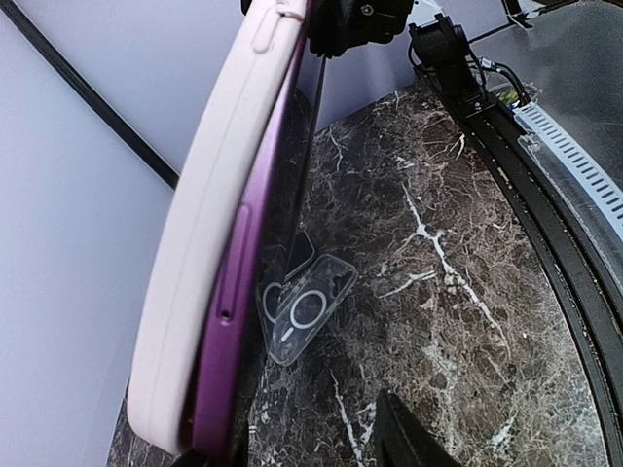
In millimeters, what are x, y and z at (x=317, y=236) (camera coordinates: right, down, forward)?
(22, 4, 502)

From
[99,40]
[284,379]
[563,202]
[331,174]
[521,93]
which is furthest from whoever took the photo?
[99,40]

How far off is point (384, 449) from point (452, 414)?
0.211 meters

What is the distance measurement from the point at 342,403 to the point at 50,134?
832mm

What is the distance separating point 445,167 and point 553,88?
23.9 cm

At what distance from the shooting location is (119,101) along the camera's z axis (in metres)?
0.781

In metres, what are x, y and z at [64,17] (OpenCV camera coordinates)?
(-0.625, -0.568, 0.586)

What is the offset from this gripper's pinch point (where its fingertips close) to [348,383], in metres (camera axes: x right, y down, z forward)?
(0.043, 0.100, 0.226)

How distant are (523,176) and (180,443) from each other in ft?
1.391

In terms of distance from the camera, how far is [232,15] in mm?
625

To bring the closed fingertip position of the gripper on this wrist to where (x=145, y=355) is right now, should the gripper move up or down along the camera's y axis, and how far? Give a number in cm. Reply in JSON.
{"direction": "up", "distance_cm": 3.0}

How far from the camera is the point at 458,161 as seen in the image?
423 mm

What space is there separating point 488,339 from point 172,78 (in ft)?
2.775

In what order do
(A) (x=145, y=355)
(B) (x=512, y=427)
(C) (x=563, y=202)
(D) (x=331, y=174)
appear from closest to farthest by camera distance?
(A) (x=145, y=355) < (B) (x=512, y=427) < (C) (x=563, y=202) < (D) (x=331, y=174)

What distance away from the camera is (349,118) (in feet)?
2.300

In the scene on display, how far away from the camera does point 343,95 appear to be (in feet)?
2.412

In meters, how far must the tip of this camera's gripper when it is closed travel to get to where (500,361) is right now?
0.232

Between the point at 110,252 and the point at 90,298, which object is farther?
the point at 110,252

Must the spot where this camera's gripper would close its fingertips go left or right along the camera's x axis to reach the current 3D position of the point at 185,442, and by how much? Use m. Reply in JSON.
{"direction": "left", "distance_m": 0.027}

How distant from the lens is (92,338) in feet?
1.858

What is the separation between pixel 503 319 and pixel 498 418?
0.302 ft

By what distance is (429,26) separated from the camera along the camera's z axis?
41.7 cm

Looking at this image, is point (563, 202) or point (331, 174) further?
point (331, 174)

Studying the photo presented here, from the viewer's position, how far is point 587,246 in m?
0.242

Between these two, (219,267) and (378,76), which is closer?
(219,267)

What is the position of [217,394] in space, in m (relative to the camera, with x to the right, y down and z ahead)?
(-0.016, 0.030, 0.056)

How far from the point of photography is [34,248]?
520mm
